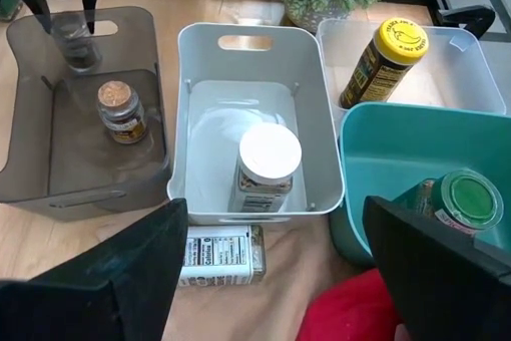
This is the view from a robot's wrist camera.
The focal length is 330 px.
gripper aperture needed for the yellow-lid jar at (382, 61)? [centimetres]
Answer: 4.7
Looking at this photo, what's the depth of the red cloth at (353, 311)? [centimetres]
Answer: 26.1
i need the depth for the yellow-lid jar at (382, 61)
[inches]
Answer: 12.2
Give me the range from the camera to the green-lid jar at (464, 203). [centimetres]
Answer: 22.7
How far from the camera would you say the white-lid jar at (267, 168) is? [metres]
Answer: 0.227
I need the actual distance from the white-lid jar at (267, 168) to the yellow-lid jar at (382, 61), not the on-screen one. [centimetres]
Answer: 17.5
